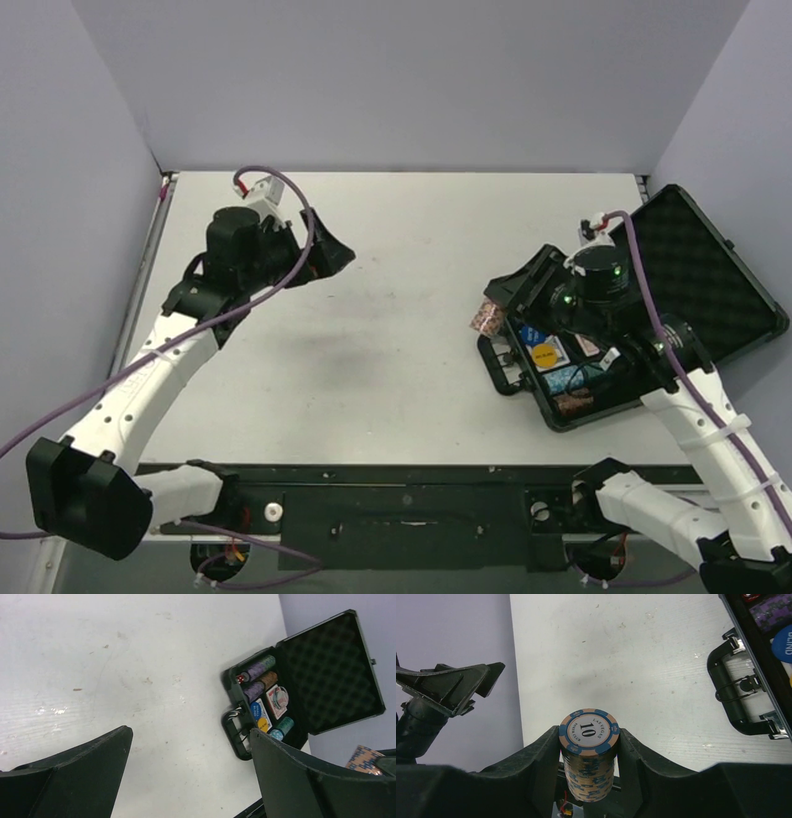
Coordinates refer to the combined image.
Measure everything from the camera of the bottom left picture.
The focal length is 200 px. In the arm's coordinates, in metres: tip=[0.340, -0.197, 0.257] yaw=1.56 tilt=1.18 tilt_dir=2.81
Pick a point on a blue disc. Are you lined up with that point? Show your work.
Blue disc: pixel (258, 710)
Spot straight below the gripper: (107, 739)
Gap right in the image ≈ 0.369 m
Gap up in the image ≈ 0.086 m
Image right, in the arm's axes = (cos(yaw), sin(yaw)) = (cos(1.56), sin(1.56)) = (0.011, 1.000)
Image up, in the arm's axes = (-sin(yaw), cos(yaw)) = (-1.000, 0.011)
Move = gap right × image right + gap up × image up = 0.369 × (0.011, 1.000) + 0.086 × (-1.000, 0.011) = (-0.082, 0.370) m
Goal = tip + move = (0.340, -0.197) + (-0.082, 0.370) = (0.258, 0.173) m
Distance to move = √((-0.082)² + 0.370²) = 0.379 m
Lined up (within 0.02 m)? 0.379 ≥ 0.02, so no
